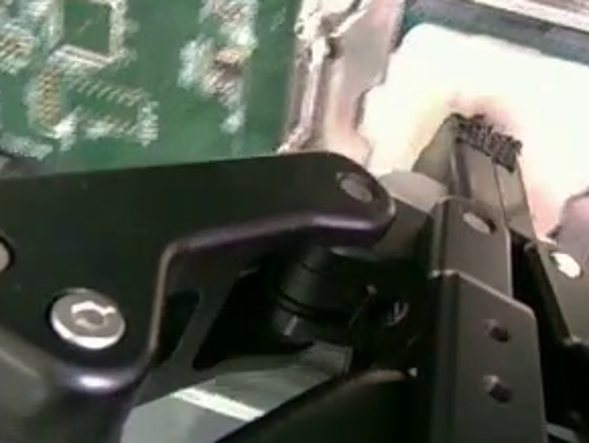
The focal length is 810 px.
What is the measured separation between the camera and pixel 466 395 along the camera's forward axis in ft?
0.26

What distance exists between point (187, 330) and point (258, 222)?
1.6 cm

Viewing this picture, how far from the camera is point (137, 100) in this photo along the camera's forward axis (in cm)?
19.3

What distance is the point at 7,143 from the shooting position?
0.21 metres

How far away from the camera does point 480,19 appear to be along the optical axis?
0.15 metres

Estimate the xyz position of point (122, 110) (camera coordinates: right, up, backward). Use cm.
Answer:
(-4.0, 2.6, -19.6)

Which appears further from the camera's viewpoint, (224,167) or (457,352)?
(224,167)

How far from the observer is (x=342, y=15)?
15.9 cm

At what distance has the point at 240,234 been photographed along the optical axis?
98 millimetres

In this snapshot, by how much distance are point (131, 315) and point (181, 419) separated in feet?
0.49

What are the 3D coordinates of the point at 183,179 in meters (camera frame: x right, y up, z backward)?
(-0.013, 0.005, -0.102)

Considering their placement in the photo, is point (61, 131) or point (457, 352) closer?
point (457, 352)

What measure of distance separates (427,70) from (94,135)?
0.286 ft

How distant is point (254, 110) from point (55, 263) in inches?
4.19

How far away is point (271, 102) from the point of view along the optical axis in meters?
0.18

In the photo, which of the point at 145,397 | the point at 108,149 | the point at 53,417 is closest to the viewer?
the point at 53,417

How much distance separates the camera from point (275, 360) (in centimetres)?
11.4

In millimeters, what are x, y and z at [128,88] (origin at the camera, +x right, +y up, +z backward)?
(-38, 31, -192)

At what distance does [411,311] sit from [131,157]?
11.2 cm

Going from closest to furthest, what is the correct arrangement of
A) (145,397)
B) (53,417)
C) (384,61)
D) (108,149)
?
(53,417), (145,397), (384,61), (108,149)

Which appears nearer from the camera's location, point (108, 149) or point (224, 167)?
point (224, 167)

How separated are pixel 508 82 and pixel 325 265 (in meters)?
0.07

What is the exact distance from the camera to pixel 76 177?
94 millimetres
